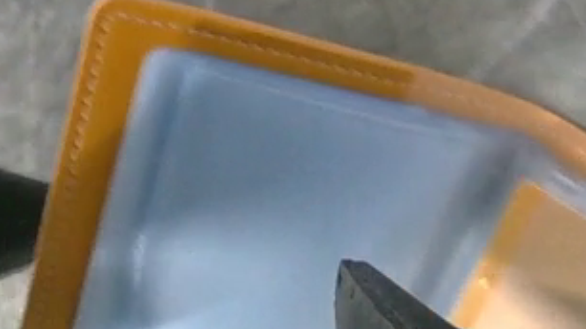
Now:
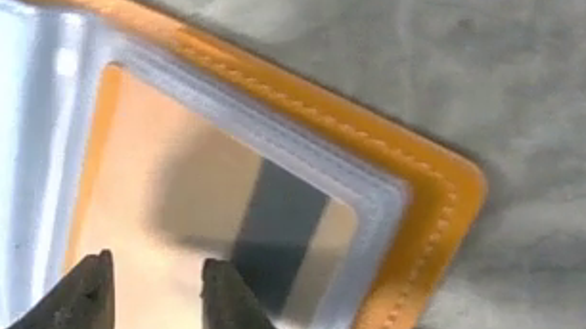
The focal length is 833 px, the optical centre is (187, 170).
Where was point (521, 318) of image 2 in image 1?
out of view
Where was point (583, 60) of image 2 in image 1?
out of view
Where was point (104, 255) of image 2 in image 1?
out of view
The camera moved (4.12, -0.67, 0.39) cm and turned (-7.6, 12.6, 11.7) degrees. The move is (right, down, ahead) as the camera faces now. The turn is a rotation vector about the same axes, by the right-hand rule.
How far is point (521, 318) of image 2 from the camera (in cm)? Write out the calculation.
Same point in image 1: out of view, so can't triangulate
Estimated depth ≈ 14.1 cm
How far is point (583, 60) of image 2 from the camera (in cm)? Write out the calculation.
Same point in image 1: out of view, so can't triangulate
Estimated depth ≈ 11.8 cm
